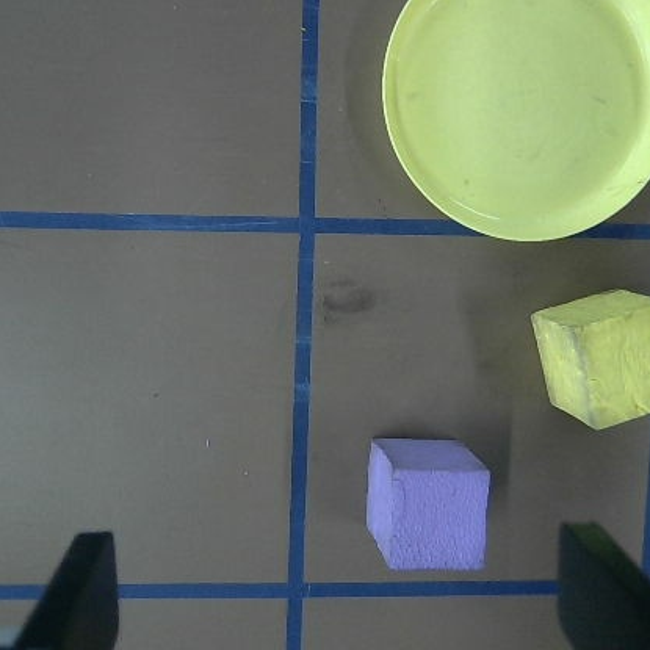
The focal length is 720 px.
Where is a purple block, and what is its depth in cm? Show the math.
Pixel: (428, 486)
Opposite edges: (425, 567), (430, 440)
Apparent span = √((430 − 425)² + (567 − 440)²) = 127 px
Physical span ≈ 7.6 cm
Distance from the camera = focal length × physical span / apparent span = 720 × 7.6 / 127 = 43.1 cm
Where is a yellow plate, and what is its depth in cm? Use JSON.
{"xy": [533, 71], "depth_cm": 45.0}
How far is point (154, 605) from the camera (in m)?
0.469
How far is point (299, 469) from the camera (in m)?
0.466
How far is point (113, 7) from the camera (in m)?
0.434
